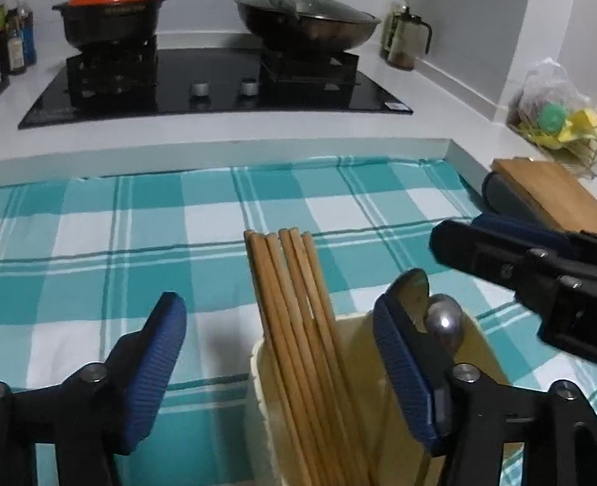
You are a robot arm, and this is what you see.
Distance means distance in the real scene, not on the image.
The distance separating the spot at (154, 14) and the spot at (449, 138) is roughly 0.626 m.
The distance separating the spot at (421, 63) and the spot at (354, 187) is roughly 0.660 m.
The distance separating the spot at (497, 266) and the spot at (402, 201) is roughly 0.453 m.
In this image, the depth of the spot at (154, 14) is roughly 0.581 m.
Relative to the camera, the spot at (354, 187) sits at a depth of 0.557 m.
Of the pair the spot at (421, 63) and the spot at (449, 138), the one farther out is the spot at (421, 63).
